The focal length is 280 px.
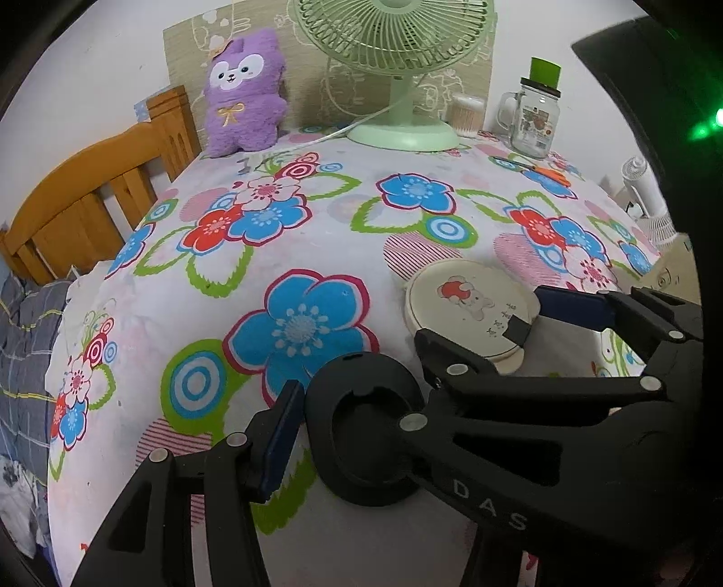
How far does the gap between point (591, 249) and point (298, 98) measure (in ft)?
1.609

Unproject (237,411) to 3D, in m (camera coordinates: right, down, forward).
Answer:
(-0.062, 0.047, 0.120)

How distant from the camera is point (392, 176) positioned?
262 millimetres

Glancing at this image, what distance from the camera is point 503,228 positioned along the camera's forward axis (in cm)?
21.0

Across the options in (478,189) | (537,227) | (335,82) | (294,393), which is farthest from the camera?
(335,82)

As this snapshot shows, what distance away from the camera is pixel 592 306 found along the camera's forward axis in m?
0.107

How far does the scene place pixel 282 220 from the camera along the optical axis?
0.704 ft

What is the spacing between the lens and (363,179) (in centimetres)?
25.8

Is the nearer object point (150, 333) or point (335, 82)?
point (150, 333)

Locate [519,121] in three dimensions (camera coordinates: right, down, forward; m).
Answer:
(0.253, -0.318, 0.318)

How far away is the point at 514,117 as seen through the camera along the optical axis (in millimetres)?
328

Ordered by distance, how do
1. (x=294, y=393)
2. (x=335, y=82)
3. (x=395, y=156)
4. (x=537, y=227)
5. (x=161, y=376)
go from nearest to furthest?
(x=294, y=393) < (x=161, y=376) < (x=537, y=227) < (x=395, y=156) < (x=335, y=82)

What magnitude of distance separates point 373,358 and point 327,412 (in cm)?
3.3

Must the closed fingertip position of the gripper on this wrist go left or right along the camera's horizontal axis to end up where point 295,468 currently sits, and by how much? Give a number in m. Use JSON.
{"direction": "left", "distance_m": 0.030}

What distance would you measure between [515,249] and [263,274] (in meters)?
0.189

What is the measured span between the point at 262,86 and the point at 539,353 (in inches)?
17.65

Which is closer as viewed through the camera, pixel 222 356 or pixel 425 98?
pixel 222 356

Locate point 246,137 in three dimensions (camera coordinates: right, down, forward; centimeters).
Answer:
(-17.1, -26.0, 31.7)

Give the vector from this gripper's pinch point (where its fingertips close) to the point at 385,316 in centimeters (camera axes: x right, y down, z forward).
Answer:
(1.2, -3.4, 2.4)

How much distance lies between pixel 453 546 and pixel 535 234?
24.1 cm

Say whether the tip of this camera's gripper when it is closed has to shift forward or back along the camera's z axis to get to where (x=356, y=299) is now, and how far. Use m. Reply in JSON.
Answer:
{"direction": "forward", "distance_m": 0.031}

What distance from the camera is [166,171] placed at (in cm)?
37.5

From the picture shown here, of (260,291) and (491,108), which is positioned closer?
(260,291)

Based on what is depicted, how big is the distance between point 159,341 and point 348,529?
0.153 m

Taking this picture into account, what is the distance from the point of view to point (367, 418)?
11.2 centimetres

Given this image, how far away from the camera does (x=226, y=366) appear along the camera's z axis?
5.30 inches

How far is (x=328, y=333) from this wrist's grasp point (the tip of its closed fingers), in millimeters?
36
